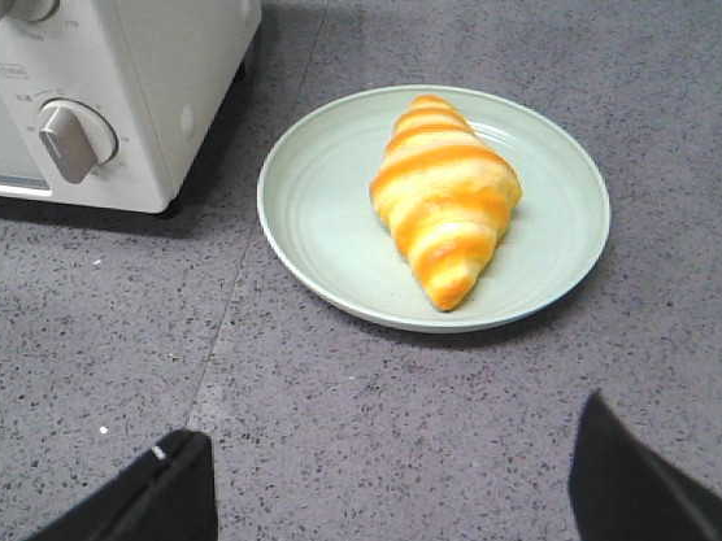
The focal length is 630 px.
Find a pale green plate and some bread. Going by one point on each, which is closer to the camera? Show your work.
Pale green plate: at (323, 230), depth ≈ 36.5 cm
Bread: at (446, 193), depth ≈ 32.8 cm
Comparison: 32.8 < 36.5
Closer: bread
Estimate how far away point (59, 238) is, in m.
0.364
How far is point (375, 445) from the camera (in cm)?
28.6
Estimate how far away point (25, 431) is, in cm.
28.8
